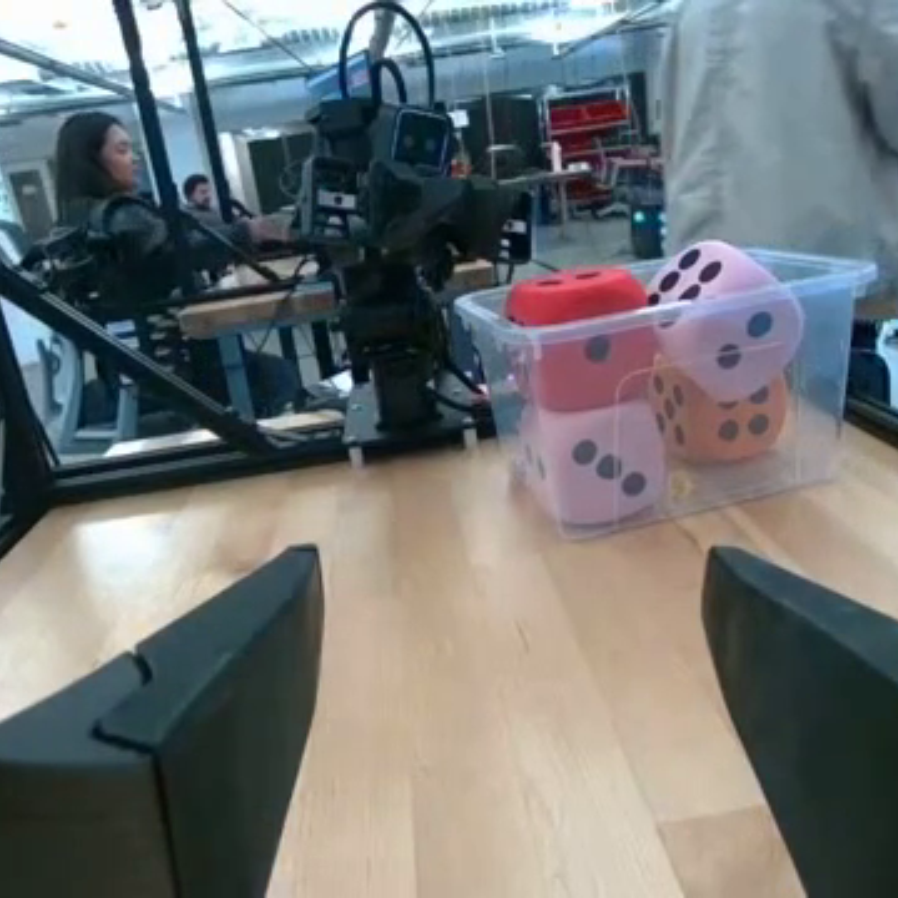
Q1. Ignore everything else; how wide is the pink die at pixel [732, 340]? In m, please.
A1. 0.103 meters.

Q2. What's the as-the-crow-flies distance from the orange die at pixel [714, 432] to the red die at pixel [582, 372]? In m, please.
A2. 0.107 meters.

